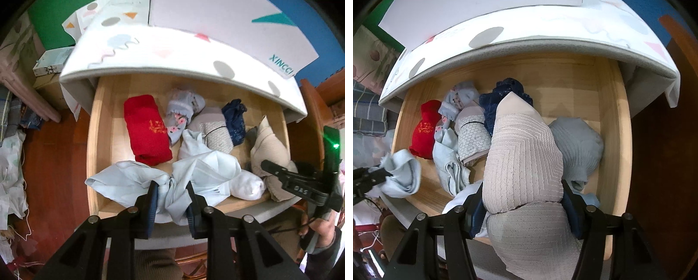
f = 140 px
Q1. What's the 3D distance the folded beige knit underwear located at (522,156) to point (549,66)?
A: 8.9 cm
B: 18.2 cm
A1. B: 18.2 cm

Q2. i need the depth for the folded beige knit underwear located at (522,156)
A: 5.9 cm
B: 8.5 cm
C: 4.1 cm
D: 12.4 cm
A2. B: 8.5 cm

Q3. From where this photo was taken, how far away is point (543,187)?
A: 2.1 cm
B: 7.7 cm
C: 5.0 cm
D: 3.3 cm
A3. B: 7.7 cm

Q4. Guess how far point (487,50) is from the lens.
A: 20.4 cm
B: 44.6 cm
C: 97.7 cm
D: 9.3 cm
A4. D: 9.3 cm

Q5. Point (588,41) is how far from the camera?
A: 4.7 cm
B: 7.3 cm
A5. B: 7.3 cm

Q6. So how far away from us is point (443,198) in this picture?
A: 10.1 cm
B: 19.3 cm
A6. B: 19.3 cm

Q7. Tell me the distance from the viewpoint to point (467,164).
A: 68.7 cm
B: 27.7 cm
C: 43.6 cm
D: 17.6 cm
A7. D: 17.6 cm

